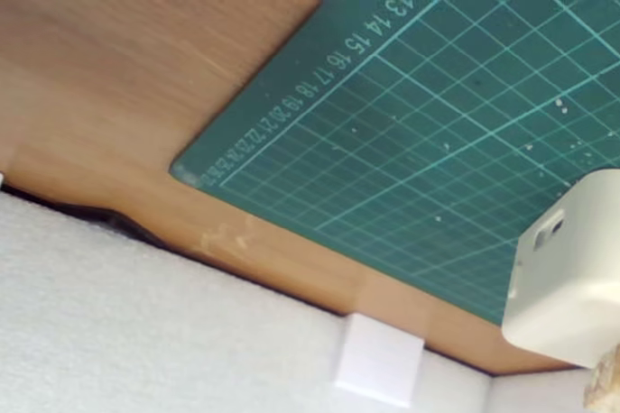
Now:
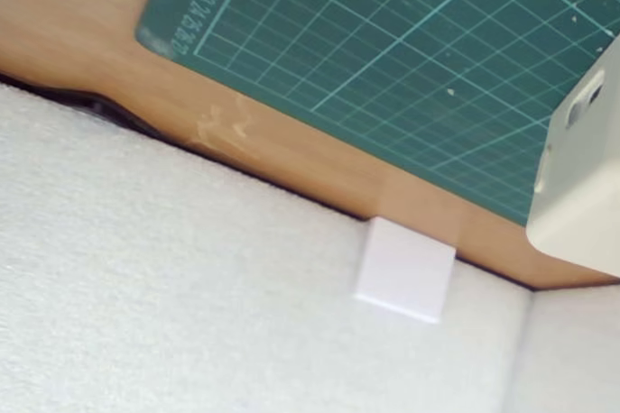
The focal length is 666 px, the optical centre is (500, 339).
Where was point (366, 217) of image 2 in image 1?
[345, 313]
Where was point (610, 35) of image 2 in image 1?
[567, 185]
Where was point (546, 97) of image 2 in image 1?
[515, 224]
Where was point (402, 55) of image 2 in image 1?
[401, 192]
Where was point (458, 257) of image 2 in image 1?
[426, 347]
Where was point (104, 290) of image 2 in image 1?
[107, 383]
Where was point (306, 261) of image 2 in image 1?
[290, 354]
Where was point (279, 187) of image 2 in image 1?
[267, 288]
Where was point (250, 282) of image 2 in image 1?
[239, 374]
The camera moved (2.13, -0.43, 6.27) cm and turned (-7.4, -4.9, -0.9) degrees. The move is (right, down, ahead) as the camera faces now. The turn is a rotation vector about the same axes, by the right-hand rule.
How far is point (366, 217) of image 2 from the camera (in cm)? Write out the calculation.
In image 1: (345, 313)
Lens distortion: small
With the camera's turn undone = (345, 313) rotated by (7.4, 4.9, 0.9) degrees = (403, 225)
Disparity in x = 403 - 366 = 37 px
Pixels from centre = 403 - 500 = -97 px
Depth = (focal length * move right - pixels from centre * move ahead) / disparity = (666 * 2.13 - (-97) * 6.27) / 37 = (1418.58 - (-608.19)) / 37 = 2026.77 / 37 = 54.8 cm
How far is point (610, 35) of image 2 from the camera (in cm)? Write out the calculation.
In image 1: (567, 185)
Lens distortion: small
With the camera's turn undone = (567, 185) rotated by (7.4, 4.9, 0.9) degrees = (632, 90)
Disparity in y = 90 - 35 = 55 px
Pixels from centre = 90 - 339 = -249 px
Depth = (focal length * move down - pixels from centre * move ahead) / disparity = (666 * (-0.43) - (-249) * 6.27) / 55 = (-286.38 - (-1561.23)) / 55 = 1274.85 / 55 = 23.2 cm
